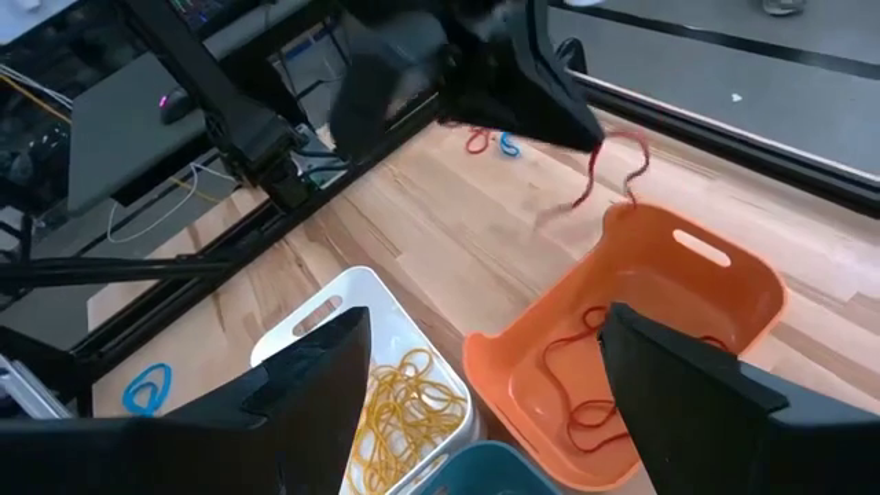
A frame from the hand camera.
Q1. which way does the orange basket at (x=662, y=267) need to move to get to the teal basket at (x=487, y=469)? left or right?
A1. left

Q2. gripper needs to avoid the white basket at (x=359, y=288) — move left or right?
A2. right

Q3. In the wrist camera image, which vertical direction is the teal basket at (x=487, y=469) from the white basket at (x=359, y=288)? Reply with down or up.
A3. down

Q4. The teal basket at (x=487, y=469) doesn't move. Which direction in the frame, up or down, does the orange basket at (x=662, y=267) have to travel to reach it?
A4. down

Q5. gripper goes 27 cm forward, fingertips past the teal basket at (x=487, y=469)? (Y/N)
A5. Y.

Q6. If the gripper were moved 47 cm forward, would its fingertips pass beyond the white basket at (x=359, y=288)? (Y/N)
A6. Y.

